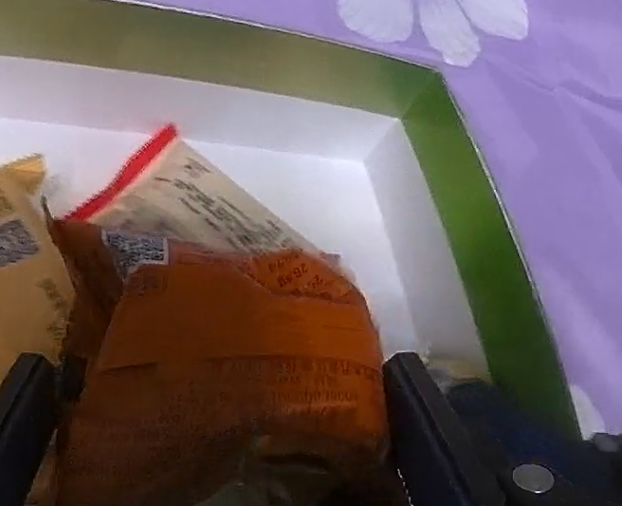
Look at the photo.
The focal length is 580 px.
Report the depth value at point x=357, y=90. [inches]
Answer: Roughly 9.9 in from the viewpoint.
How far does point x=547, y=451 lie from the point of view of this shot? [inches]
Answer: Somewhere near 5.3 in.
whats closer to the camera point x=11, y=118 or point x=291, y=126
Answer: The nearer one is point x=11, y=118.
